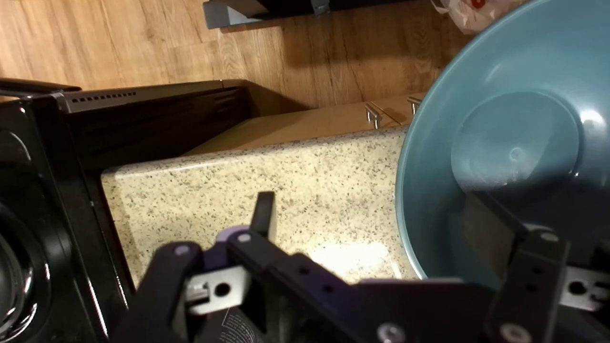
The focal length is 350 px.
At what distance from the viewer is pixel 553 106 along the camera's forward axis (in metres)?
0.347

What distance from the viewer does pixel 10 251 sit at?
38.7cm

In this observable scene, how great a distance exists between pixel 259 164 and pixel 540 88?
0.300 metres

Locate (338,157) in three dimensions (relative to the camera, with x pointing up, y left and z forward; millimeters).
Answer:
(17, -36, 402)

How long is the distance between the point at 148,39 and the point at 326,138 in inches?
41.48

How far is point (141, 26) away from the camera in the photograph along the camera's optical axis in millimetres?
1181

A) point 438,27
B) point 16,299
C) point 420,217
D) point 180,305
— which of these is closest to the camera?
point 180,305

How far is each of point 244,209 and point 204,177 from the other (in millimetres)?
62

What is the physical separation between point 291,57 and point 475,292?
1.169m

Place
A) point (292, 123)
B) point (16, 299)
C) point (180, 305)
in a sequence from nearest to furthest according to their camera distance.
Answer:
point (180, 305) < point (16, 299) < point (292, 123)

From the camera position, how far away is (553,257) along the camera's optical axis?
0.101 metres

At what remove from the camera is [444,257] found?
1.052ft

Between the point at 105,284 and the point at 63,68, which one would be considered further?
the point at 63,68

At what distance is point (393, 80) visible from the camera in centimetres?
117.7

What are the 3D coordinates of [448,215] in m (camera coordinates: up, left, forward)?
(-0.043, -0.140, 0.348)

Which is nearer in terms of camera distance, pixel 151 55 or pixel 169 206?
pixel 169 206

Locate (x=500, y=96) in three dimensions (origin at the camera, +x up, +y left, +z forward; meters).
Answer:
(0.074, -0.189, 0.342)

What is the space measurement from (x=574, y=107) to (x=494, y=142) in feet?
0.260

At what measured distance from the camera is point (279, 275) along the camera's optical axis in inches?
3.54

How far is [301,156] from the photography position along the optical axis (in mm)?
405

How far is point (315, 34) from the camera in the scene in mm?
1153

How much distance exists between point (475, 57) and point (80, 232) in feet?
1.449

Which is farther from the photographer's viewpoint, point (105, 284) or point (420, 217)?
point (105, 284)
